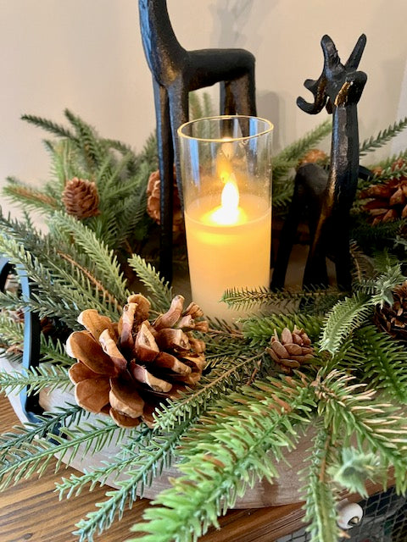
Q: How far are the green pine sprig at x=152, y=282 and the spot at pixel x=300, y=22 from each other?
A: Estimated: 0.295 m.
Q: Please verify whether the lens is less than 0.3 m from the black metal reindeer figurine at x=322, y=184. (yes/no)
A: No
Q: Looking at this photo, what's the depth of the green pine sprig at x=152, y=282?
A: Looks like 0.494 m.
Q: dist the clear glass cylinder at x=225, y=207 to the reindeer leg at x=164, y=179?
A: Roughly 0.075 m.
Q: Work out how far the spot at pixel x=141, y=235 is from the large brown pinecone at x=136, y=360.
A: Roughly 0.249 m.
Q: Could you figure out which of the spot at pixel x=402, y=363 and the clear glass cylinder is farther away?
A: It would be the clear glass cylinder.
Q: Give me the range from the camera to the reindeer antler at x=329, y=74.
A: About 0.471 m.
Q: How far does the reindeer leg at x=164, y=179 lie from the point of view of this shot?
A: 0.553 m or so.
